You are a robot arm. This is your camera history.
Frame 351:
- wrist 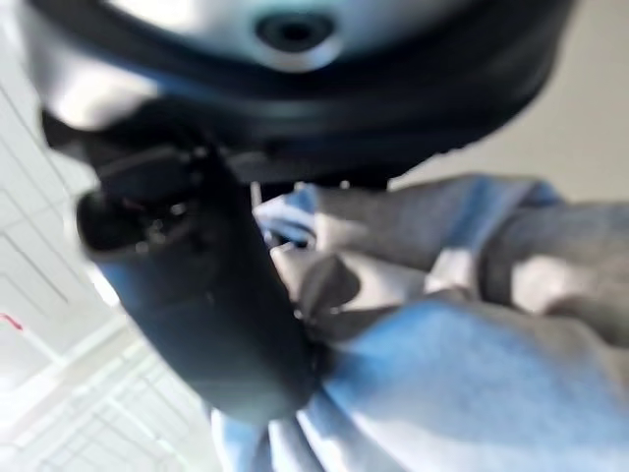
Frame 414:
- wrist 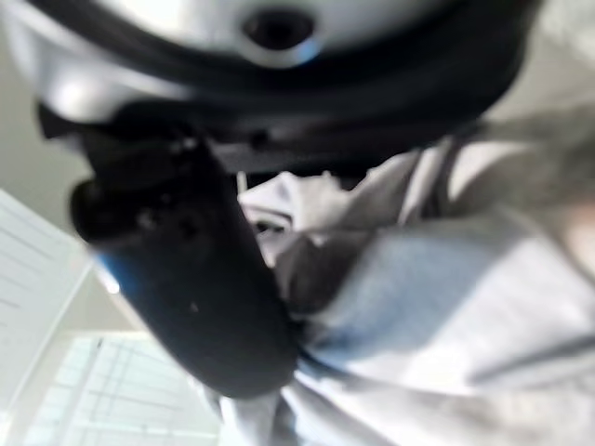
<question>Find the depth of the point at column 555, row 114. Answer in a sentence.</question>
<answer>Along the camera's viewing axis, the point at column 555, row 114 is 4.1 inches out.</answer>
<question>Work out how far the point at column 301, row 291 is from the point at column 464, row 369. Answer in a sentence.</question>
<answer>Measured in 3D, the distance from the point at column 301, row 291 to the point at column 464, row 369 is 2.0 inches.</answer>
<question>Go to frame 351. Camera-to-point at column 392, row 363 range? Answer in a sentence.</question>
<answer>The picture puts the point at column 392, row 363 at a depth of 3.5 inches.</answer>
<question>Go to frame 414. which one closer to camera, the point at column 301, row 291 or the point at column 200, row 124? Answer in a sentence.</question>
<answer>Looking at the point at column 301, row 291 and the point at column 200, row 124, the camera sits closer to the point at column 200, row 124.</answer>
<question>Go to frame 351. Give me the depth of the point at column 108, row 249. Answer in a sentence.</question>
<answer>From the look of it, the point at column 108, row 249 is 2.5 inches from the camera.</answer>
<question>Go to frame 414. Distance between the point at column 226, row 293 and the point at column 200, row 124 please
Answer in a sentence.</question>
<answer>Taking depth into account, the point at column 226, row 293 and the point at column 200, row 124 are 1.7 inches apart.</answer>
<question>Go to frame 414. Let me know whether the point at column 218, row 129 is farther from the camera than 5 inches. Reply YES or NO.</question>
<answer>NO.</answer>
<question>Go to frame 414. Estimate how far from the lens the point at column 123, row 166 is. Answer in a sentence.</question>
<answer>The point at column 123, row 166 appears at a camera distance of 2.4 inches.</answer>
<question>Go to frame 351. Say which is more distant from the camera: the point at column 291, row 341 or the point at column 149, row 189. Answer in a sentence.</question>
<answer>Between the point at column 291, row 341 and the point at column 149, row 189, the one lying at greater depth is the point at column 291, row 341.</answer>
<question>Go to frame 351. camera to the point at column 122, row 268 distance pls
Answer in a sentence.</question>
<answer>From where the picture was taken, the point at column 122, row 268 is about 2.5 inches away.</answer>
